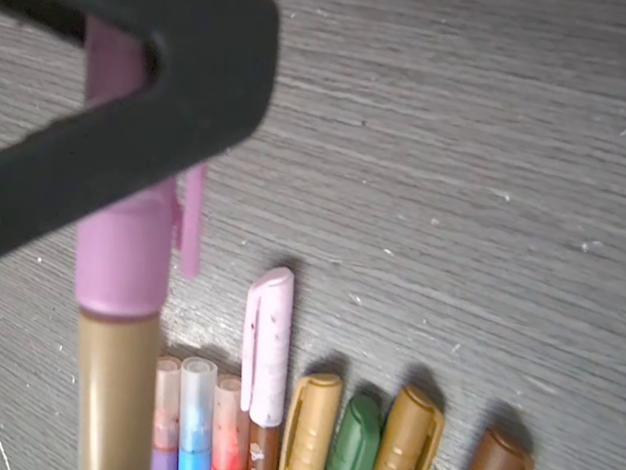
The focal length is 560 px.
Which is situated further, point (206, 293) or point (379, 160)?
point (206, 293)

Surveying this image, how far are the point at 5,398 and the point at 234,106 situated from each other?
0.282m

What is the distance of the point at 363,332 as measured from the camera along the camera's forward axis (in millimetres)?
220

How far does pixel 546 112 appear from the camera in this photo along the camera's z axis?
19.3cm

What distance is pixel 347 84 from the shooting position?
20.3 centimetres

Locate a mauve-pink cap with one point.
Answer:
[124, 263]

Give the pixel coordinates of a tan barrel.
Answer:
(116,419)

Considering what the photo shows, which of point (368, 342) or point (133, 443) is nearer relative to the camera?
point (133, 443)

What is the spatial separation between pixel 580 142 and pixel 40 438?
0.870 ft

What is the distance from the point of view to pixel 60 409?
264 millimetres

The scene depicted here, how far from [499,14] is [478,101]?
0.078 ft

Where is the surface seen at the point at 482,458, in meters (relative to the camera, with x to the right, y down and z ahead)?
(0.051, 0.069, 0.208)

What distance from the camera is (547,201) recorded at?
0.198 metres

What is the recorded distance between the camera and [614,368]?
0.203m

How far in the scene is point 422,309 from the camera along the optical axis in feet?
0.699

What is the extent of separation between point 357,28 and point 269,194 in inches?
2.41

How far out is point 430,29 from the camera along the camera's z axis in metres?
0.195

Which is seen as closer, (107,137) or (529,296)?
(107,137)

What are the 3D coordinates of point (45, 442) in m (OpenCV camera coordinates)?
(-0.142, 0.105, 0.272)
